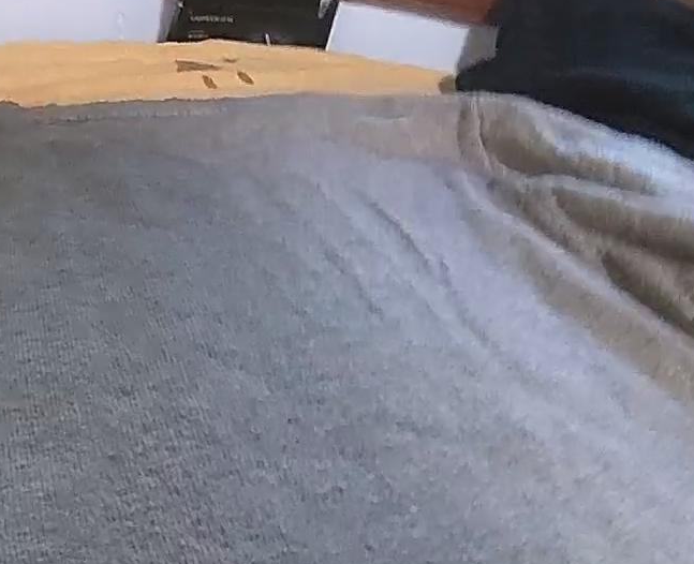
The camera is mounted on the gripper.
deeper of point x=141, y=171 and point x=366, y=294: point x=141, y=171
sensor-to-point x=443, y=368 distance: 19.8 centimeters
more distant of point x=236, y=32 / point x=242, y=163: point x=236, y=32
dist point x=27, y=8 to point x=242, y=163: 27.7 centimeters
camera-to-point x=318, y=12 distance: 46.6 centimeters
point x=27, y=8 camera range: 41.6 centimeters
